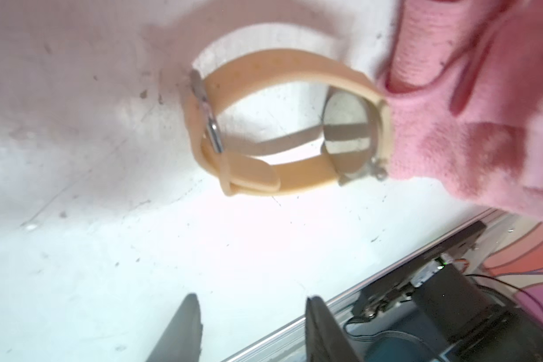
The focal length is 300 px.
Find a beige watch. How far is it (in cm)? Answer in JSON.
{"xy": [355, 153], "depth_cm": 10.6}
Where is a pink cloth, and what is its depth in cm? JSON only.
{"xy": [528, 91], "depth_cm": 10.2}
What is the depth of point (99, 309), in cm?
12.8
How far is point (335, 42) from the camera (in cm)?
10.2
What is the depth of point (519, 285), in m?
0.557
